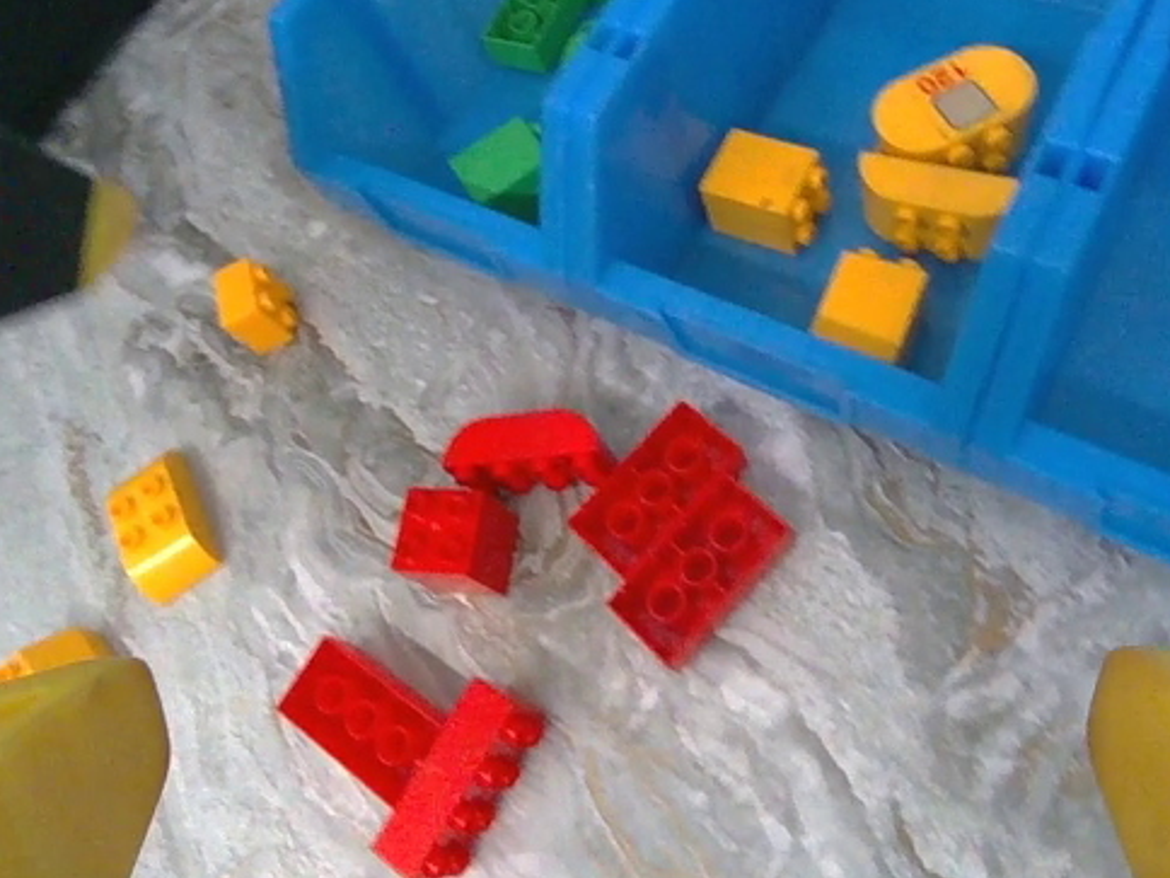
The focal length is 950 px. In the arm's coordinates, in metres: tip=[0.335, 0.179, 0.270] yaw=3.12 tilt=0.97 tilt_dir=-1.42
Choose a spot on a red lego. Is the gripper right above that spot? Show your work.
Red lego: at (682, 451)
Spot straight below the gripper: (821, 812)
Gap right in the picture ≈ -0.036 m
Gap up in the picture ≈ 0.121 m
Picture right, in the arm's axes = (cos(yaw), sin(yaw)) = (cos(3.12), sin(3.12)) = (-1.000, 0.022)
Picture up, in the arm's axes = (-sin(yaw), cos(yaw)) = (-0.022, -1.000)
Move = gap right × picture right + gap up × picture up = -0.036 × (-1.000, 0.022) + 0.121 × (-0.022, -1.000) = (0.033, -0.122) m
Goal = tip + move = (0.335, 0.179) + (0.033, -0.122) = (0.368, 0.057) m
Length of the move = √(0.033² + (-0.122)²) = 0.126 m
Lined up (within 0.02 m)? 0.126 ≥ 0.02, so no
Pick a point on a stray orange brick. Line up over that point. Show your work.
Stray orange brick: at (259, 315)
Spot straight below the gripper: (821, 812)
Gap right in the picture ≈ -0.223 m
Gap up in the picture ≈ 0.205 m
Picture right, in the arm's axes = (cos(yaw), sin(yaw)) = (cos(3.12), sin(3.12)) = (-1.000, 0.022)
Picture up, in the arm's axes = (-sin(yaw), cos(yaw)) = (-0.022, -1.000)
Move = gap right × picture right + gap up × picture up = -0.223 × (-1.000, 0.022) + 0.205 × (-0.022, -1.000) = (0.218, -0.210) m
Goal = tip + move = (0.335, 0.179) + (0.218, -0.210) = (0.553, -0.031) m
Length of the move = √(0.218² + (-0.210)²) = 0.303 m
Lined up before moving (within 0.02 m)? 0.303 ≥ 0.02, so no
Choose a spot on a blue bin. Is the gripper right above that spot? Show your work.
Blue bin: at (1156, 359)
Spot straight below the gripper: (821, 812)
Gap right in the picture ≈ 0.136 m
Gap up in the picture ≈ 0.142 m
Picture right, in the arm's axes = (cos(yaw), sin(yaw)) = (cos(3.12), sin(3.12)) = (-1.000, 0.022)
Picture up, in the arm's axes = (-sin(yaw), cos(yaw)) = (-0.022, -1.000)
Move = gap right × picture right + gap up × picture up = 0.136 × (-1.000, 0.022) + 0.142 × (-0.022, -1.000) = (-0.139, -0.139) m
Goal = tip + move = (0.335, 0.179) + (-0.139, -0.139) = (0.196, 0.040) m
Length of the move = √((-0.139)² + (-0.139)²) = 0.197 m
Lined up (within 0.02 m)? 0.197 ≥ 0.02, so no
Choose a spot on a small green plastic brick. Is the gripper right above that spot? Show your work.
Small green plastic brick: at (528, 37)
Spot straight below the gripper: (821, 812)
Gap right in the picture ≈ -0.100 m
Gap up in the picture ≈ 0.345 m
Picture right, in the arm's axes = (cos(yaw), sin(yaw)) = (cos(3.12), sin(3.12)) = (-1.000, 0.022)
Picture up, in the arm's axes = (-sin(yaw), cos(yaw)) = (-0.022, -1.000)
Move = gap right × picture right + gap up × picture up = -0.100 × (-1.000, 0.022) + 0.345 × (-0.022, -1.000) = (0.092, -0.347) m
Goal = tip + move = (0.335, 0.179) + (0.092, -0.347) = (0.427, -0.168) m
Length of the move = √(0.092² + (-0.347)²) = 0.359 m
Lined up (within 0.02 m)? 0.359 ≥ 0.02, so no
